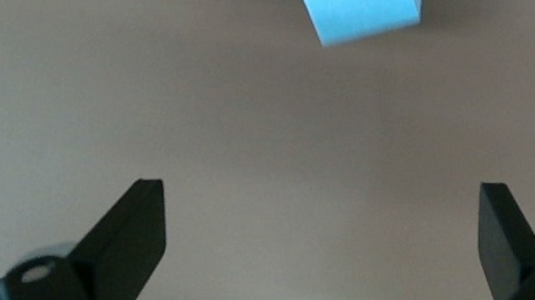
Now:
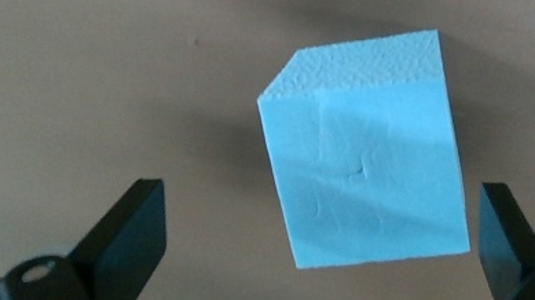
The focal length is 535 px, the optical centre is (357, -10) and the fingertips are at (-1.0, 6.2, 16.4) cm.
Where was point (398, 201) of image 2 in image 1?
out of view
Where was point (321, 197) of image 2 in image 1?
[329, 1]
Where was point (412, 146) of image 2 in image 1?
out of view
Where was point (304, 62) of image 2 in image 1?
out of view
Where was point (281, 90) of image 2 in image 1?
out of view
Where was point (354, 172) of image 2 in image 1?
out of view
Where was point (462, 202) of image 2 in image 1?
out of view
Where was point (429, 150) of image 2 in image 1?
out of view
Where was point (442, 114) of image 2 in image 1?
out of view
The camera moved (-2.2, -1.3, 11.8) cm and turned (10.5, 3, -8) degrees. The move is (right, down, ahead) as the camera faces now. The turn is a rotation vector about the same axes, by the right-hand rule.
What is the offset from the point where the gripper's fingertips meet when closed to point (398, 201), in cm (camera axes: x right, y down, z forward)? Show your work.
Same point in image 1: out of view, so can't triangulate
Estimated depth ≈ 15.6 cm
Right of the camera = (x - centre x) × depth / focal length = (398 - 357) × 15.6 / 535 = 1.2 cm
Down from the camera = (y - centre y) × depth / focal length = (201 - (-10)) × 15.6 / 535 = 6.2 cm
From the fingertips = (right, down, depth) - fingertips = (1.2, 6.2, 15.6) - (-1.0, 6.2, 16.4) = (2.2, 0.0, -0.8) cm
Between the fingers? maybe
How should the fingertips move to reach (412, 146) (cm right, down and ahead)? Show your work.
Same point in image 1: out of view, so can't triangulate
Estimated depth ≈ 15.3 cm
Right of the camera = (x - centre x) × depth / focal length = (412 - 357) × 15.3 / 535 = 1.6 cm
Down from the camera = (y - centre y) × depth / focal length = (146 - (-10)) × 15.3 / 535 = 4.5 cm
From the fingertips = (right, down, depth) - fingertips = (1.6, 4.5, 15.3) - (-1.0, 6.2, 16.4) = (2.6, -1.7, -1.1) cm
Between the fingers? no
